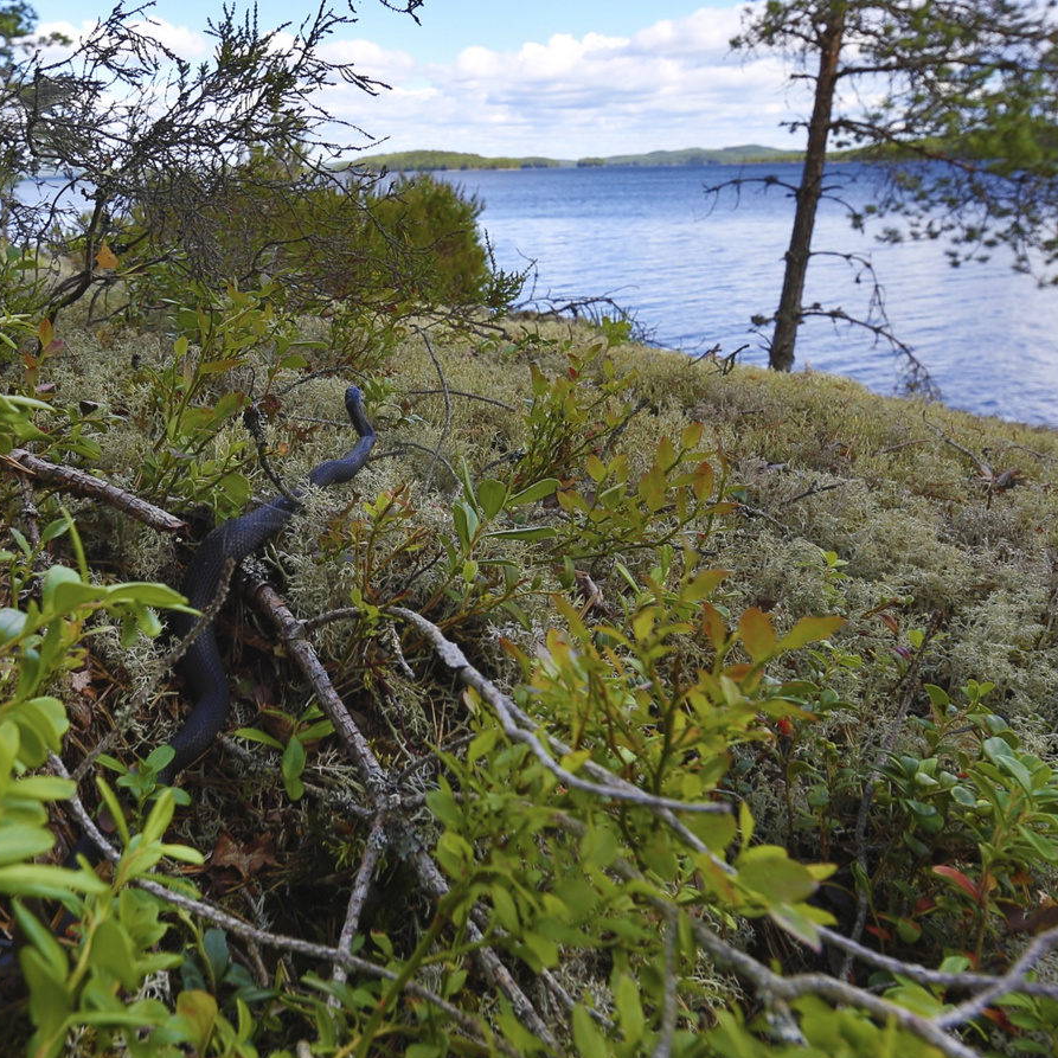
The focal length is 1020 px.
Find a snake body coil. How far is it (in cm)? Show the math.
Pixel: (209, 578)
Edge pixels: (162, 778), (350, 386)
Span in the image = √((350 − 162)² + (778 − 386)²) = 435 px
True span ≈ 22.4 cm
Distance from the camera = focal length × true span / span in the image = 1020 × 22.4 / 435 = 52.5 cm
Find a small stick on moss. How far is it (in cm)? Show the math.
Pixel: (95, 491)
Edge pixels: (5, 454), (183, 527)
Span in the image = √((183 − 5)² + (527 − 454)²) = 192 px
True span ≈ 9.4 cm
Distance from the camera = focal length × true span / span in the image = 1020 × 9.4 / 192 = 49.9 cm
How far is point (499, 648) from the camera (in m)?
0.544
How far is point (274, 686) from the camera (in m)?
0.526
